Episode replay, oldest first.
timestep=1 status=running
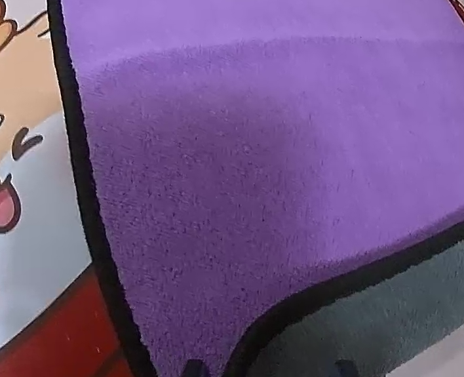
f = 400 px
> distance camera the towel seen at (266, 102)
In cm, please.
18.0 cm
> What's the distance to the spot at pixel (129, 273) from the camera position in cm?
13.6 cm
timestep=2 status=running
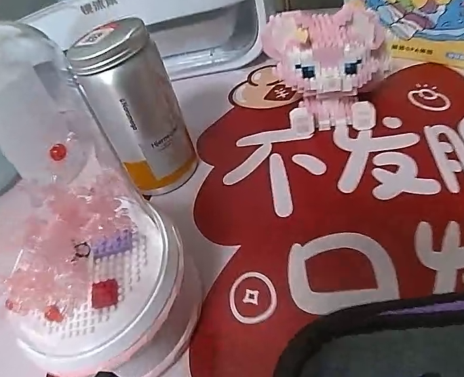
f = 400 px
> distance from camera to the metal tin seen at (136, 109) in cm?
23.1 cm
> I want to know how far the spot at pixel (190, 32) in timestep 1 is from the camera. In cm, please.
18.7 cm
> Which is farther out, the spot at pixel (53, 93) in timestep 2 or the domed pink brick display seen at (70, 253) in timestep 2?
the domed pink brick display seen at (70, 253) in timestep 2
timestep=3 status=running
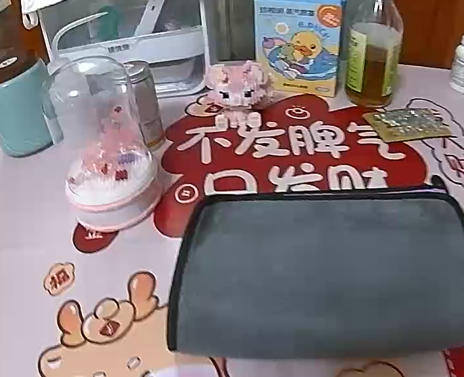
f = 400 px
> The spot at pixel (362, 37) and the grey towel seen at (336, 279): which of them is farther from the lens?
the spot at pixel (362, 37)
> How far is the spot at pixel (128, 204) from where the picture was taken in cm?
40.4 cm
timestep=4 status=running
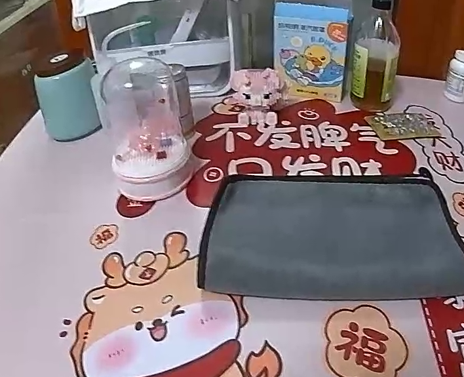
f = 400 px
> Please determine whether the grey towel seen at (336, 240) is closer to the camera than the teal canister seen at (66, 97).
yes
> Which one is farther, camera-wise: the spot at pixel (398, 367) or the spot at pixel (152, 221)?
the spot at pixel (152, 221)
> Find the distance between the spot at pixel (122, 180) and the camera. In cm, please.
50.9 cm
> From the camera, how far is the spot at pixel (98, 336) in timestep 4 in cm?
37.1 cm
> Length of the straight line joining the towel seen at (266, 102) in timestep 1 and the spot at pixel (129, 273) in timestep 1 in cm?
9.5 cm
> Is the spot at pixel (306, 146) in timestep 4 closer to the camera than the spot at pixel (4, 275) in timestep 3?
no
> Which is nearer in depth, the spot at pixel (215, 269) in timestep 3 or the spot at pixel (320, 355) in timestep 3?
the spot at pixel (320, 355) in timestep 3
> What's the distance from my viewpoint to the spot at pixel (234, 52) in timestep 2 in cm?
36.1 cm
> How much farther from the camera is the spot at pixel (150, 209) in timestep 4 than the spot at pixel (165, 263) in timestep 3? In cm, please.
12.3 cm
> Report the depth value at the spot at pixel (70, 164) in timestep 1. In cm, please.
15.0 cm
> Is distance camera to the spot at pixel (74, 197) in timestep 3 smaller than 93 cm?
yes
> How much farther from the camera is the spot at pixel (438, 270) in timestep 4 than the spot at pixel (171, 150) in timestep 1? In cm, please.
21.8 cm
